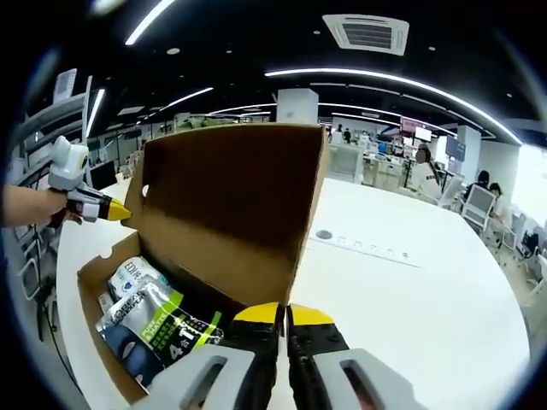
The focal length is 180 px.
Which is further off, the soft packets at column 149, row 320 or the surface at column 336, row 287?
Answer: the surface at column 336, row 287
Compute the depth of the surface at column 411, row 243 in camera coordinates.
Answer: 398 mm
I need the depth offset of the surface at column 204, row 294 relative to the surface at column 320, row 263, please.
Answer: -170 mm
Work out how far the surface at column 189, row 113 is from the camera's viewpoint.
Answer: 5155 mm
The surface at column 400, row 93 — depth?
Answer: 3351 mm
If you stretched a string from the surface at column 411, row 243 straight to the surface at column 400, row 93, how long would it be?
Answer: 5578 mm
